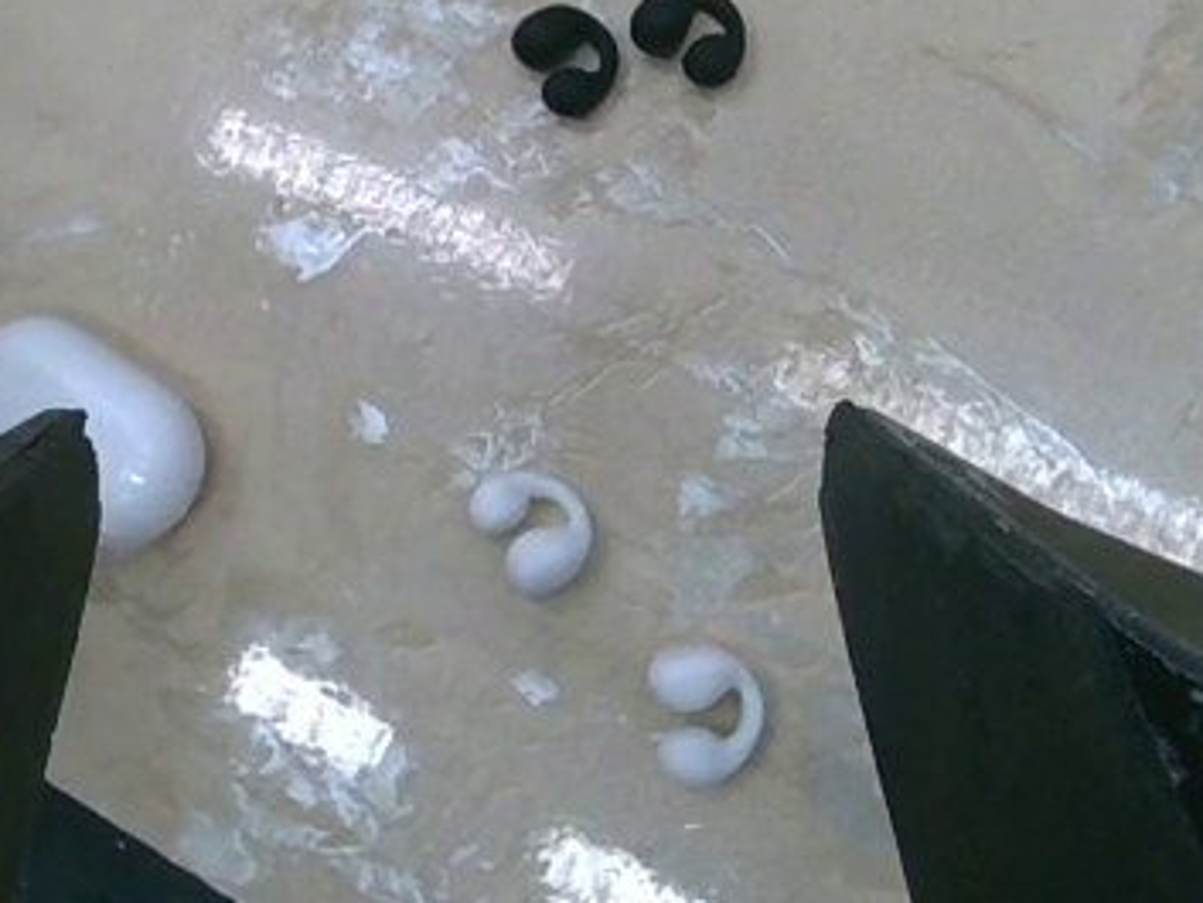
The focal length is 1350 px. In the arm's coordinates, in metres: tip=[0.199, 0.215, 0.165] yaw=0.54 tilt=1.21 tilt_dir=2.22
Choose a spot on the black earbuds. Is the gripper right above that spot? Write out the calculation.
Black earbuds: at (618, 46)
Going straight down, the gripper lands at: (655, 571)
Offset right in the image ≈ -0.003 m
Offset up in the image ≈ 0.122 m
Image right, in the arm's axes = (cos(yaw), sin(yaw)) = (cos(0.54), sin(0.54)) = (0.858, 0.514)
Image up, in the arm's axes = (-sin(yaw), cos(yaw)) = (-0.514, 0.858)
Move = offset right × image right + offset up × image up = -0.003 × (0.858, 0.514) + 0.122 × (-0.514, 0.858) = (-0.065, 0.103) m
Target = tip + move = (0.199, 0.215) + (-0.065, 0.103) = (0.134, 0.318) m
Length of the move = √((-0.065)² + 0.103²) = 0.122 m
Lined up (within 0.02 m)? 0.122 ≥ 0.02, so no
